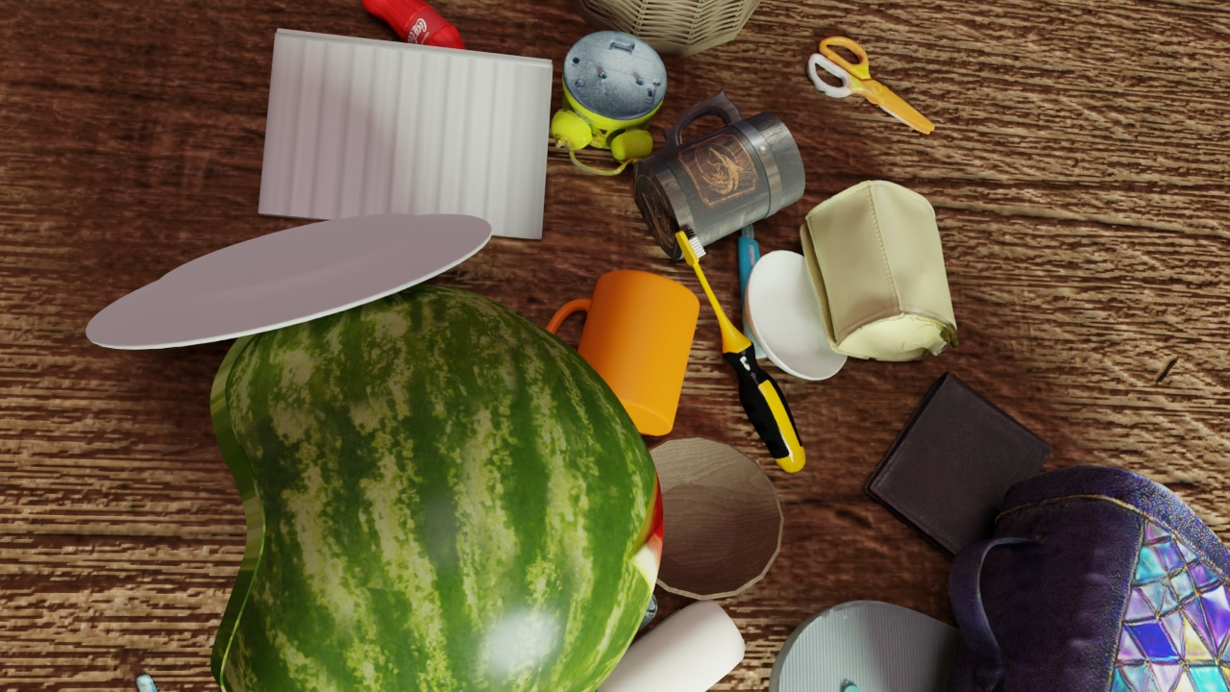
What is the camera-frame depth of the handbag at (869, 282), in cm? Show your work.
Edges: (862, 181), (903, 361)
True size across the view ~ 14.0 cm
Size in pixels = sqrt((903 - 862)**2 + (361 - 181)**2) = 185 px
Focal length ~ 880 px
Distance = focal length * true size / size in pixels = 880 * 14.0 / 185 = 66.6 cm
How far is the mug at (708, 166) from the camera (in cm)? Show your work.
Edges: (640, 212), (788, 129)
True size across the view ~ 13.1 cm
Size in pixels = sqrt((788 - 640)**2 + (212 - 129)**2) = 170 px
Distance = focal length * true size / size in pixels = 880 * 13.1 / 170 = 67.8 cm
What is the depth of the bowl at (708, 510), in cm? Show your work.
Edges: (708, 439), (708, 600)
True size across the view ~ 11.2 cm
Size in pixels = 600 - 439 = 161 px
Distance = focal length * true size / size in pixels = 880 * 11.2 / 161 = 61.2 cm
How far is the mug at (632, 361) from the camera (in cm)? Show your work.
Edges: (561, 306), (672, 429)
True size across the view ~ 11.9 cm
Size in pixels = sqrt((672 - 561)**2 + (429 - 306)**2) = 166 px
Distance = focal length * true size / size in pixels = 880 * 11.9 / 166 = 63.1 cm
